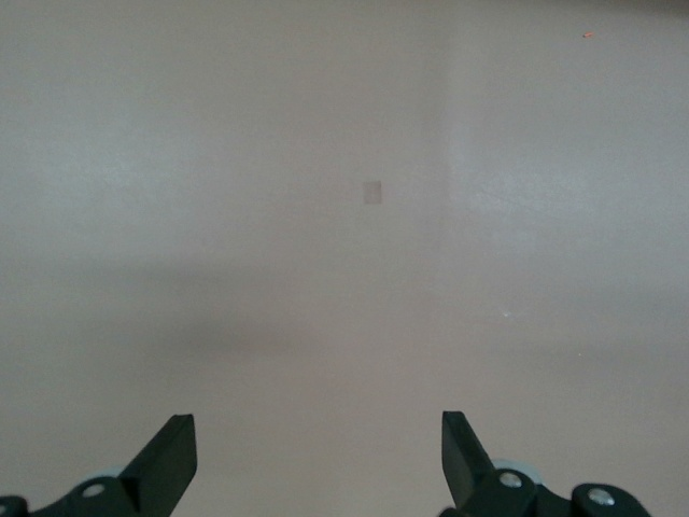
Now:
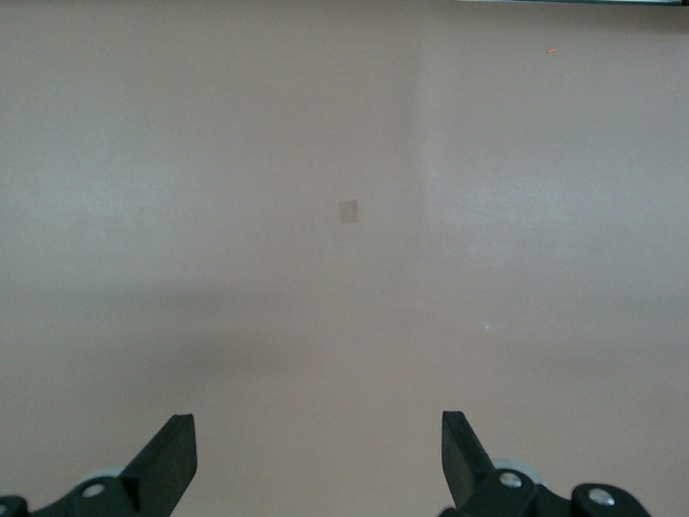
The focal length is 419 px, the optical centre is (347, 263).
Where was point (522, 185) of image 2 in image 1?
[549, 173]
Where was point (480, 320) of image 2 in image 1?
[499, 307]
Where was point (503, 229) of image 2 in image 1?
[527, 217]
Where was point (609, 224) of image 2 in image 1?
[635, 216]
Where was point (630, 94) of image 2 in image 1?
[666, 83]
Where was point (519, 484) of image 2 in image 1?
on the gripper
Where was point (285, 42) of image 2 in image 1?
[315, 15]
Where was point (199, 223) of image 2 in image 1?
[220, 198]
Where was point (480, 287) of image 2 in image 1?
[501, 274]
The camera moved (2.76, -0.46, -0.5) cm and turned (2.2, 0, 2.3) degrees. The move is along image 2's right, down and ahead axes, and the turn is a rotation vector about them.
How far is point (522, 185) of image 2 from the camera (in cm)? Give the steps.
Match in image 1: (549, 173)
Lens distortion: small
Corrected for the turn = (549, 173) rotated by (-2.2, 0, -2.3) degrees = (544, 182)
Parallax in x = 544 - 522 = 22 px
Pixels from centre = 544 - 347 = 197 px
Depth = (focal length × move right - pixels from centre × move ahead) / parallax = (419 × 2.76 - 197 × (-0.5)) / 22 = (1156.44 - (-98.5)) / 22 = 1254.94 / 22 = 57.0 cm
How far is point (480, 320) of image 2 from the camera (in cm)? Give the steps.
Match in image 1: (499, 307)
Lens distortion: small
Corrected for the turn = (499, 307) rotated by (-2.2, 0, -2.3) degrees = (502, 317)
Parallax in x = 502 - 480 = 22 px
Pixels from centre = 502 - 347 = 155 px
Depth = (focal length × move right - pixels from centre × move ahead) / parallax = (419 × 2.76 - 155 × (-0.5)) / 22 = (1156.44 - (-77.5)) / 22 = 1233.94 / 22 = 56.1 cm
